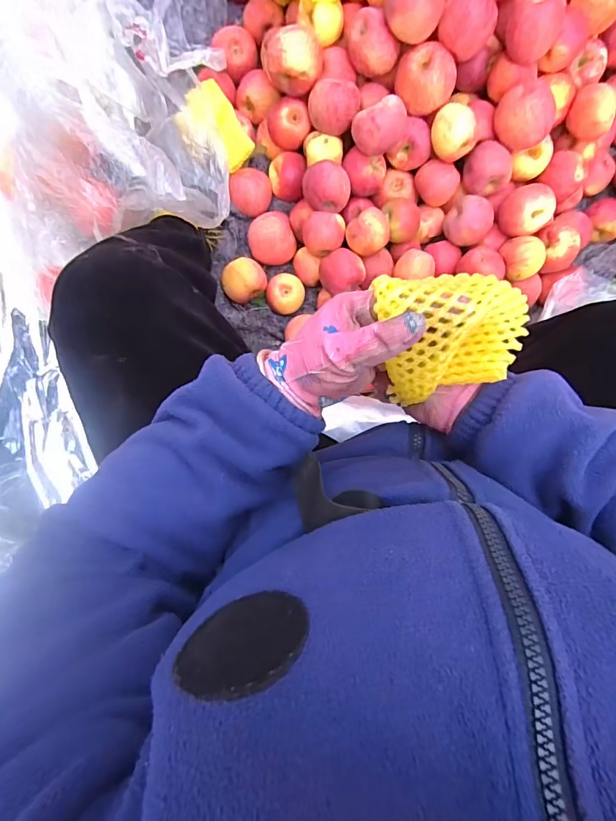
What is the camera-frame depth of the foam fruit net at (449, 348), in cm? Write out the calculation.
Edge pixels: (373, 315), (529, 315)
Real size across the line of sight ≈ 10.3 cm
Apparent size = 529 - 373 = 156 px
Focal length ≈ 420 px
Distance from the camera = focal length × real size / apparent size = 420 × 10.3 / 156 = 27.7 cm
